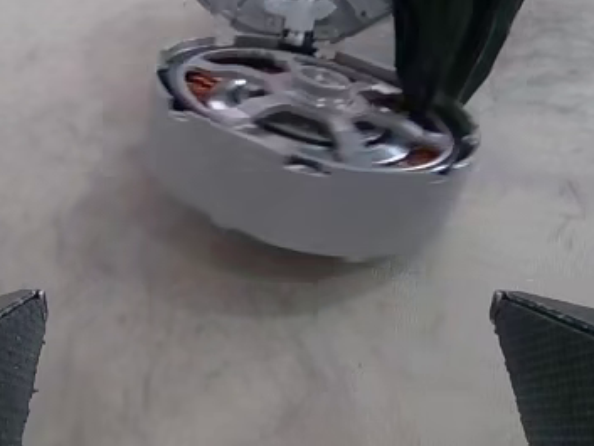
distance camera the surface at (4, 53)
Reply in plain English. The surface at (4, 53) sits about 262 mm away.
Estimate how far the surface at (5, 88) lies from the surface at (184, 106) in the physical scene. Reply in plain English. Best guess: 111 mm.
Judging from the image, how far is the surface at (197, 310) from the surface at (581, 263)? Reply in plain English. Estimated: 103 mm.
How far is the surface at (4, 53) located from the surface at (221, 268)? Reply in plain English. They're about 154 mm apart.
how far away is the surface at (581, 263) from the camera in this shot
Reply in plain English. I'd say 187 mm.
